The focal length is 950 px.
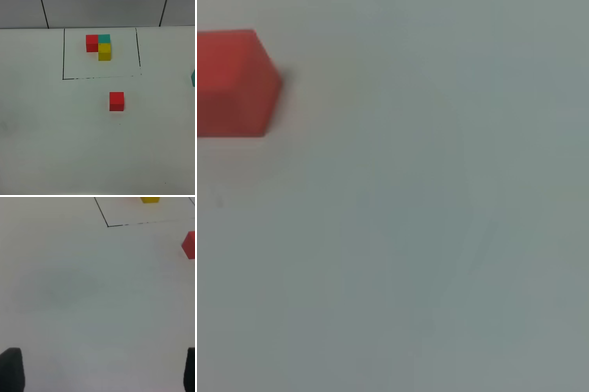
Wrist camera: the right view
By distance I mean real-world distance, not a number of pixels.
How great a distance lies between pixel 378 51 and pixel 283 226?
0.388ft

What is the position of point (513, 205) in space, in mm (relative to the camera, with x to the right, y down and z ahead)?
(55, 4, 434)

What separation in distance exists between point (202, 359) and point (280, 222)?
0.075 metres

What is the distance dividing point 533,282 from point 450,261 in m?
0.040

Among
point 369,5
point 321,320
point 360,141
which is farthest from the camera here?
point 369,5

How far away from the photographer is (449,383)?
39.1cm

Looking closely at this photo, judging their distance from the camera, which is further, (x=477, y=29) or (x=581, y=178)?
(x=477, y=29)

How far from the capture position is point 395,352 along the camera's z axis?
0.406 metres

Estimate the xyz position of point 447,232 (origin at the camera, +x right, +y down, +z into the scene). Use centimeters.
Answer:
(2.5, 1.7, 43.5)

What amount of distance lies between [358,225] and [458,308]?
70 mm

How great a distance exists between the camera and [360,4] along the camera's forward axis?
546mm

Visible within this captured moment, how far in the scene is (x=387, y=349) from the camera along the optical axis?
408 millimetres

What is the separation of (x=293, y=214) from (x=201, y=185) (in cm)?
5.9

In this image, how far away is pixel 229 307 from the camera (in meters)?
0.444

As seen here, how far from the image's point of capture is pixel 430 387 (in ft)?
1.287

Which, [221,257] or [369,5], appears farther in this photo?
[369,5]

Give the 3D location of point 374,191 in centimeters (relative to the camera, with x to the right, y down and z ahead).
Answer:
(-0.9, -0.2, 46.1)

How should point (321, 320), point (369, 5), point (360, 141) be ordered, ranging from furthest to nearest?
point (369, 5)
point (360, 141)
point (321, 320)

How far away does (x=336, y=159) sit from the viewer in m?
0.480

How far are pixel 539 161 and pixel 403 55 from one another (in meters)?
0.110

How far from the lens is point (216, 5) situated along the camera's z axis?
579mm

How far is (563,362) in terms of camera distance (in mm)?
382

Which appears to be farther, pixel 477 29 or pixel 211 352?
pixel 477 29
